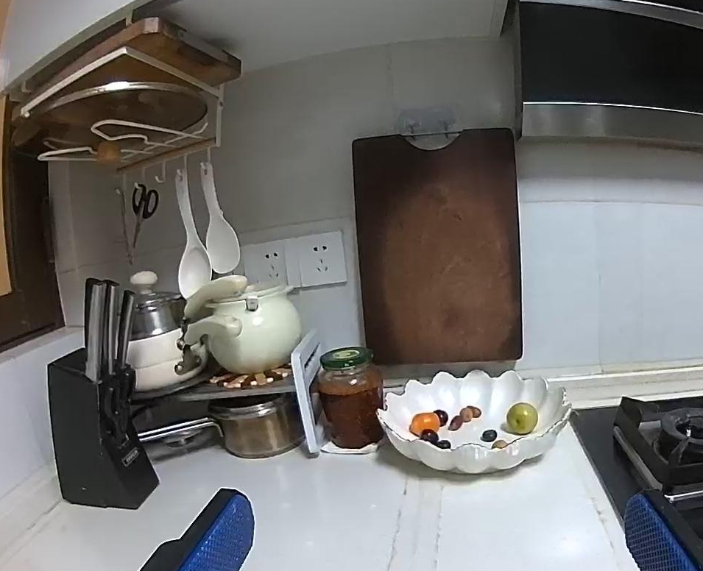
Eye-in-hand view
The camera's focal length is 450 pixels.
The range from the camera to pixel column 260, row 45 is 67.0 cm.
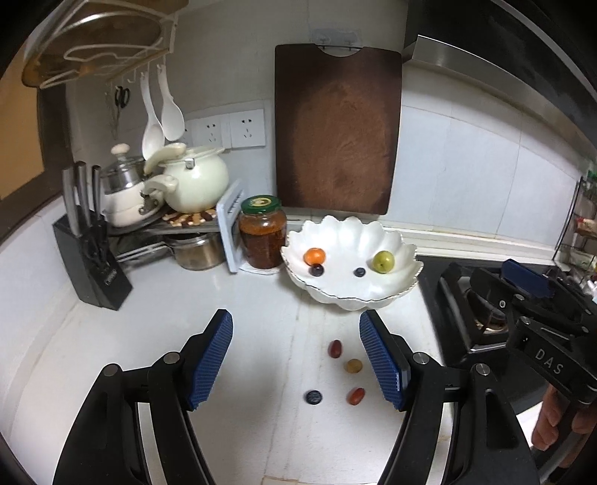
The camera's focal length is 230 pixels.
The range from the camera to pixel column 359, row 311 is 40.5 cm.
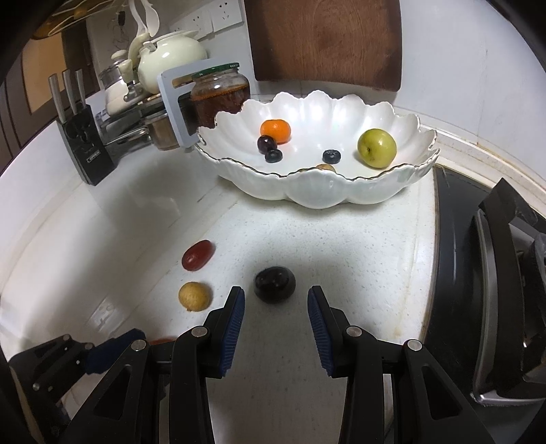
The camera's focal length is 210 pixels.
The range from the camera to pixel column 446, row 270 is 13.3 cm.
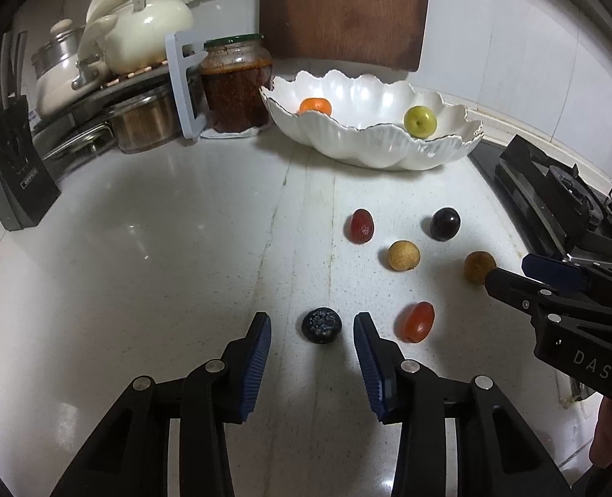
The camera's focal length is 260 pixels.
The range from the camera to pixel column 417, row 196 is 23.6 cm.
